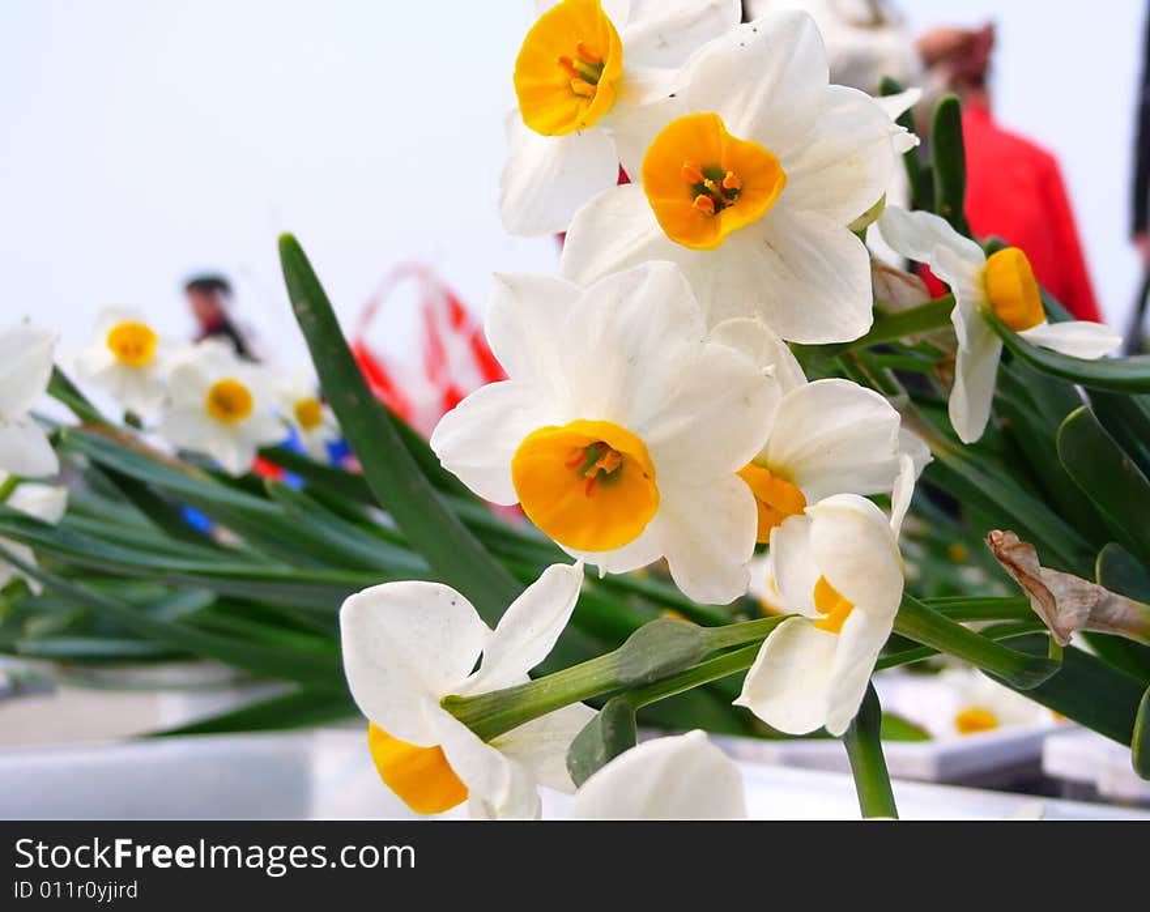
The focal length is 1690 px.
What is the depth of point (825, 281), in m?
0.175
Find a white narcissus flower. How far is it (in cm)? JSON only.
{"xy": [617, 425], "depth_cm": 16.0}
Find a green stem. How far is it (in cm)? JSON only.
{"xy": [970, 646], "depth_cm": 15.8}
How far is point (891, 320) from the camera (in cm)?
19.4
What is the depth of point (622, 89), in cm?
17.9
